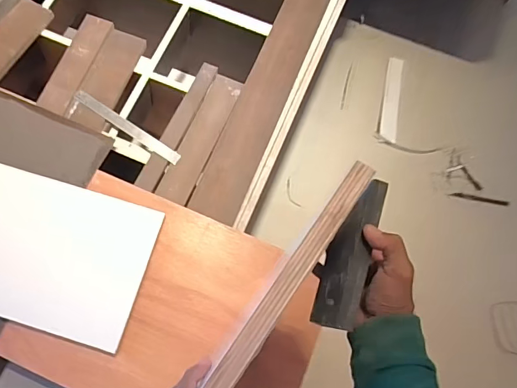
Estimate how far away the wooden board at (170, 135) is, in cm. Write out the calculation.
Endpoints: (212, 65), (142, 189)
True span ≈ 35.9 cm
Span in pixels = sqrt((212 - 142)^2 + (189 - 65)^2) = 142 px
Focal length ≈ 410 px
Distance = focal length * true span / span in pixels = 410 * 35.9 / 142 = 103.7 cm
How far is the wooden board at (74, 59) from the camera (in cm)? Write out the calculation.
Endpoints: (101, 18), (49, 111)
True span ≈ 28.0 cm
Span in pixels = sqrt((101 - 49)^2 + (111 - 18)^2) = 107 px
Distance = focal length * true span / span in pixels = 410 * 28.0 / 107 = 107.3 cm
